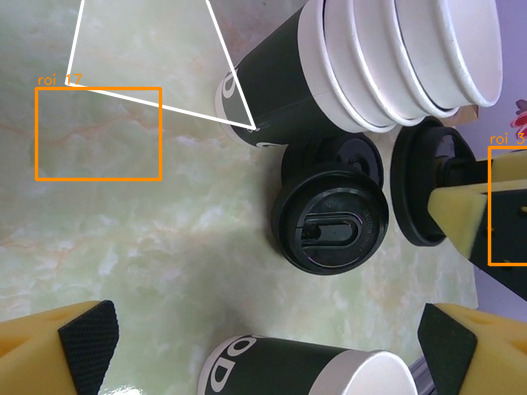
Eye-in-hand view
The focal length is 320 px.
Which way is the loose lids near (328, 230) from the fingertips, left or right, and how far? The left/right gap between the gripper fingers and the loose lids near (328, 230) measures 4.4 cm right.
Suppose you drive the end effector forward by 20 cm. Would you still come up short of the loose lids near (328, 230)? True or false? False
